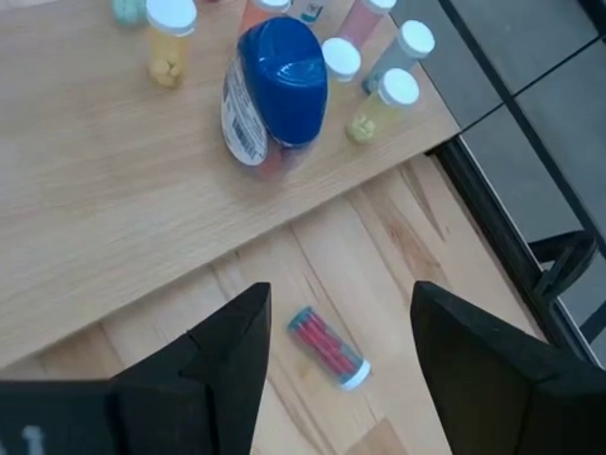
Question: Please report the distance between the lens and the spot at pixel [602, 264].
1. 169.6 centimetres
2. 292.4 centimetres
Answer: 1

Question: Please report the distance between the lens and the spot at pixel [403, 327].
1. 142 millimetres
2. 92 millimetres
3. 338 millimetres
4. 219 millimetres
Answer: 3

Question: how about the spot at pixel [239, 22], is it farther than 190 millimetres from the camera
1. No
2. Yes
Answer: 2

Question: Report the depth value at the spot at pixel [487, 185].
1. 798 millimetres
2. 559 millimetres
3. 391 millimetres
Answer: 3

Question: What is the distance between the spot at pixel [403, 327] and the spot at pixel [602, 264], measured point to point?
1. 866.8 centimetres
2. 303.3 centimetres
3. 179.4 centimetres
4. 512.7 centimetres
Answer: 3

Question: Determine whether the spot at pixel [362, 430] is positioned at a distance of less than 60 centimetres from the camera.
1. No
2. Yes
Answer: 2

